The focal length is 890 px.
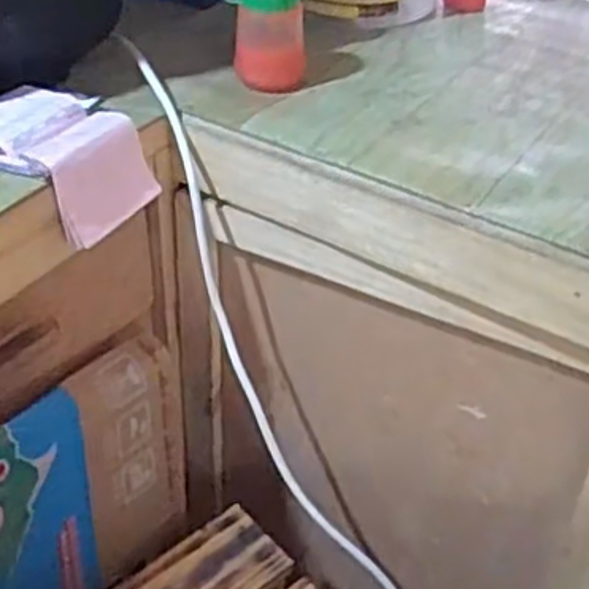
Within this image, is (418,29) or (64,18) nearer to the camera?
(64,18)

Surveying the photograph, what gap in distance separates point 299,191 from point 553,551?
46.8 centimetres

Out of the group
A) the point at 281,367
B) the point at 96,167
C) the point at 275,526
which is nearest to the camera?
the point at 96,167

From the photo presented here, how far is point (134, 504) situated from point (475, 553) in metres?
0.39

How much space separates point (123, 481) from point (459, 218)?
0.46 meters

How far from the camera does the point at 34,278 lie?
2.652ft

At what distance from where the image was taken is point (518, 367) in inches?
33.52

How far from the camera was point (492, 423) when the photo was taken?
2.990 ft

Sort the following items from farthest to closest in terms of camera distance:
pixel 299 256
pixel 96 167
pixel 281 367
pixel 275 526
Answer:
pixel 275 526 > pixel 281 367 > pixel 299 256 > pixel 96 167

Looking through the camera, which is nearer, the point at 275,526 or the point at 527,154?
the point at 527,154

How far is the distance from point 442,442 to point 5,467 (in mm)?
446

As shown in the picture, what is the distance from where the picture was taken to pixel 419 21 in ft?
3.69

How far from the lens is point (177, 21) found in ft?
3.34

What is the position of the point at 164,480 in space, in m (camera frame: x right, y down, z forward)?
(-0.147, 0.209, 1.015)

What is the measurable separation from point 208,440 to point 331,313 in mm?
304

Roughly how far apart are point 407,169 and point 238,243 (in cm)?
22.2

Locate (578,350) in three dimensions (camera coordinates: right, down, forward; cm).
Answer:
(24.7, 4.8, 78.4)

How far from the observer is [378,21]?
3.465 feet

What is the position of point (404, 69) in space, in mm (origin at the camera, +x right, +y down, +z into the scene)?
(121, -249, 981)

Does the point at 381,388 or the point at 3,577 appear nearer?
the point at 3,577

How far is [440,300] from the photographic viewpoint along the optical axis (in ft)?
2.72

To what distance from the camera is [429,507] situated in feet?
3.36

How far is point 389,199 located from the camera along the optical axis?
79.8 cm
